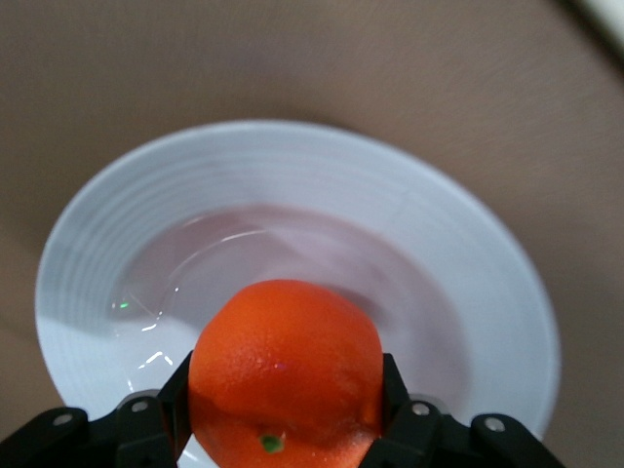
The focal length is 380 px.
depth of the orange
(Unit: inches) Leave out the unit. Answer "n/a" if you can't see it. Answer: 4.6
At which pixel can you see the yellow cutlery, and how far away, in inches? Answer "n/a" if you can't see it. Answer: n/a
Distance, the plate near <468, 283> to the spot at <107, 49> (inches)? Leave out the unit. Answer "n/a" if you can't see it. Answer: 6.5
